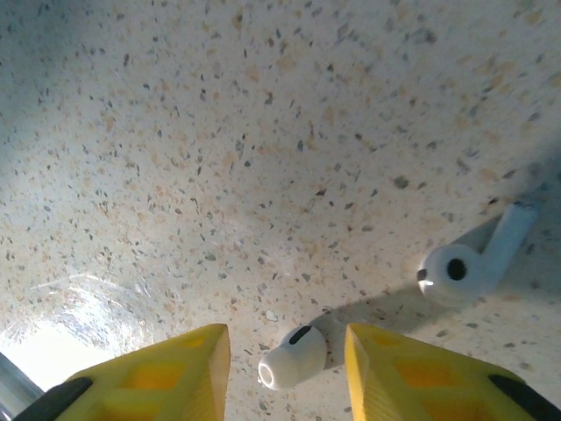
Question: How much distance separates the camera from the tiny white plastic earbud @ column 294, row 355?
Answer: around 4.1 in

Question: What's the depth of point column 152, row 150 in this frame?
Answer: around 5.0 in

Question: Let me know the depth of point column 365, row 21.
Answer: around 3.5 in

